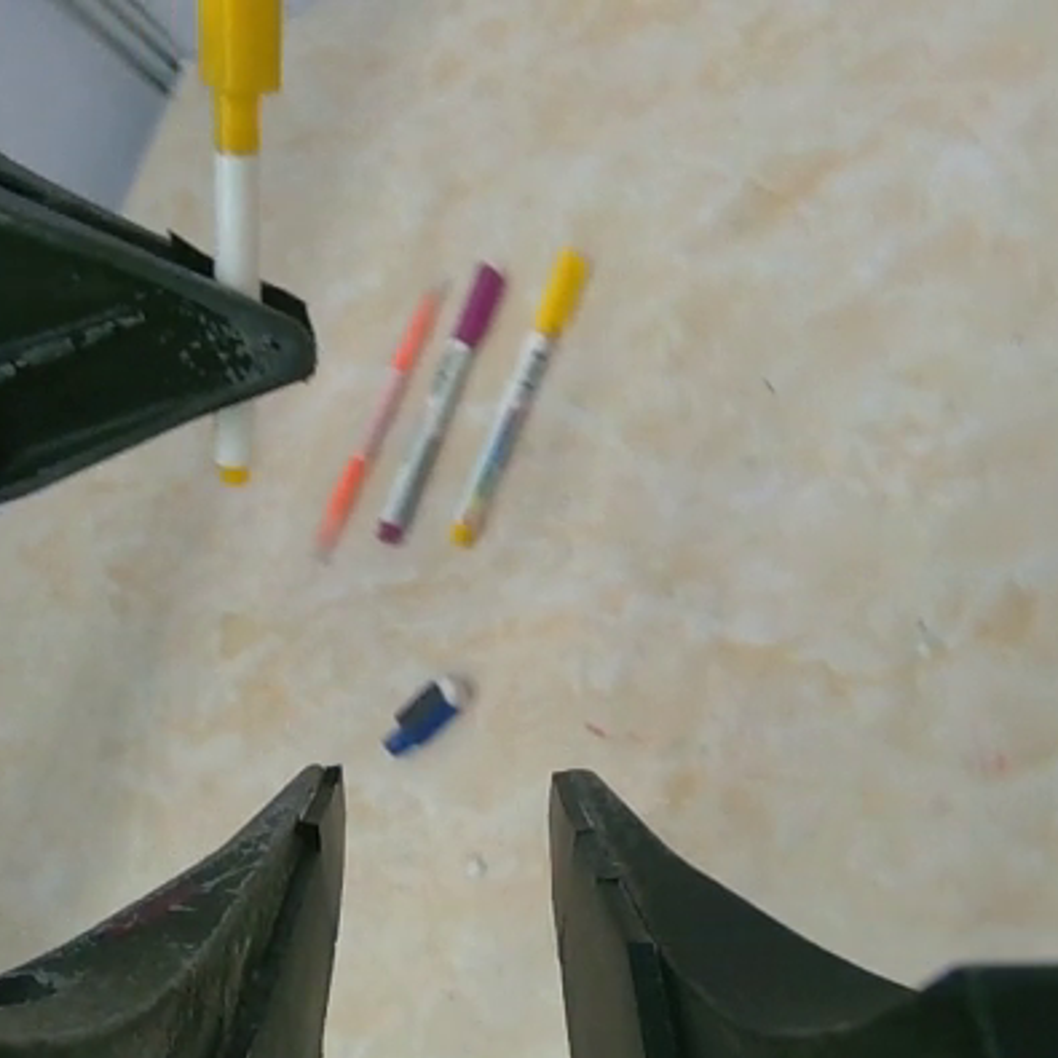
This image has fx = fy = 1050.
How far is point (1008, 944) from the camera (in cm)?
27.5
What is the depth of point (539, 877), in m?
0.369
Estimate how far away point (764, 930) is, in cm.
9.1
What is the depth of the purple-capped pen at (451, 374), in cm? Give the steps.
Physical size ~ 13.9 cm
Endpoints: (386, 539), (495, 268)
Size in pixels = sqrt((495 - 386)**2 + (539 - 268)**2) = 292 px
Distance = focal length * physical size / size in pixels = 1050 * 13.9 / 292 = 50.0 cm
